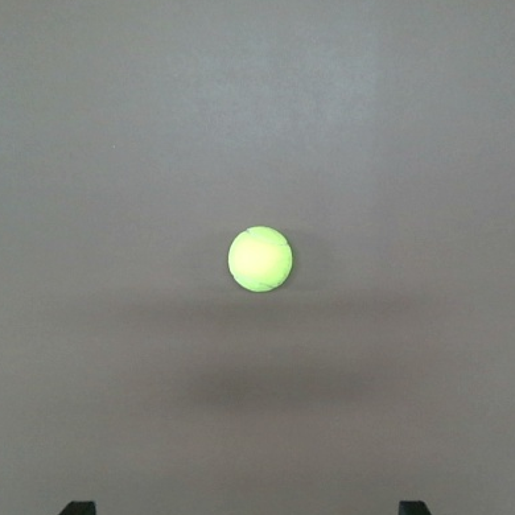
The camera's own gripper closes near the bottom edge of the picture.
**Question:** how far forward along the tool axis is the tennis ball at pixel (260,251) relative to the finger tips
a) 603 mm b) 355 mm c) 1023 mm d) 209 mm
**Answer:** b

